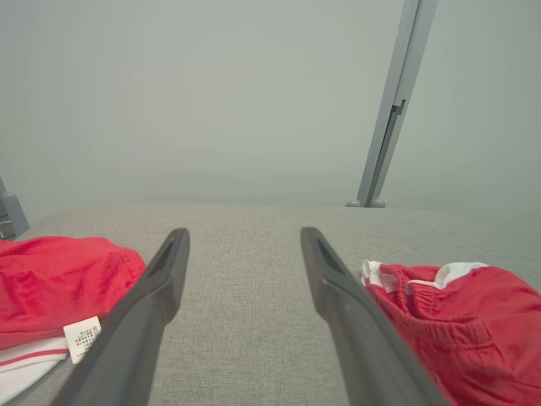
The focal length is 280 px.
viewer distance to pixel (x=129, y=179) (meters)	0.721
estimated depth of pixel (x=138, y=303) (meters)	0.067
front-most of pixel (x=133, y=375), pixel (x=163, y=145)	pixel (x=133, y=375)
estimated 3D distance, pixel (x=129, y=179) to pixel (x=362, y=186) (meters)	0.623
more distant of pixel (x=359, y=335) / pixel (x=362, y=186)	pixel (x=362, y=186)
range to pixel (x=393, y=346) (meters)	0.061
